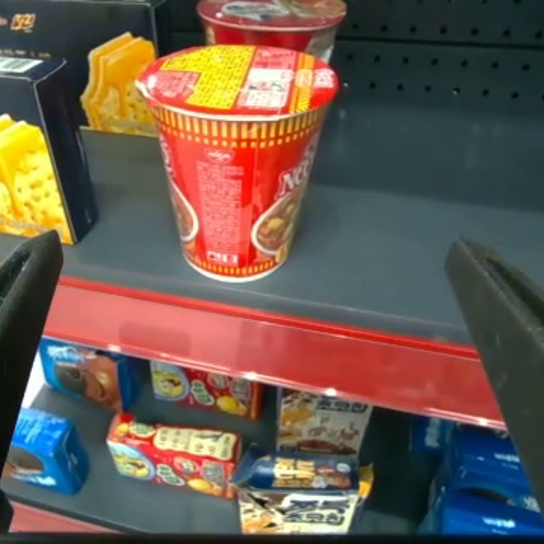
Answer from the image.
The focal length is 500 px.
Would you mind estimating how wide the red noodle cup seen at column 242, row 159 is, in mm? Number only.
75
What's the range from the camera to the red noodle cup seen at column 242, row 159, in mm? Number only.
222
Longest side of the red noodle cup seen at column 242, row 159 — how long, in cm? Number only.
12
